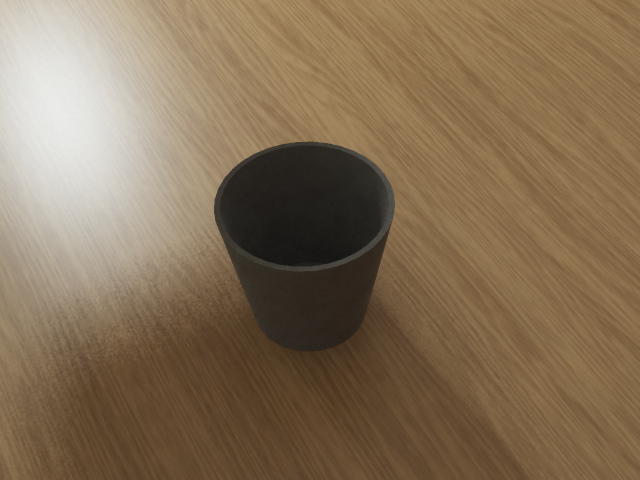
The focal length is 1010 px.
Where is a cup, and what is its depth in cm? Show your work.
Position in the image: (306, 227)
Opposite edges: (279, 145), (355, 331)
Span in pixels = sqrt((355 - 279)^2 + (331 - 145)^2) = 201 px
True span: about 10.8 cm
Distance = focal length * true span / span in pixels = 1010 * 10.8 / 201 = 54.3 cm
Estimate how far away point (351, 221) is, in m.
0.553
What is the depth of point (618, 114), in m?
0.668
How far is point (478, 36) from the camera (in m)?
0.730
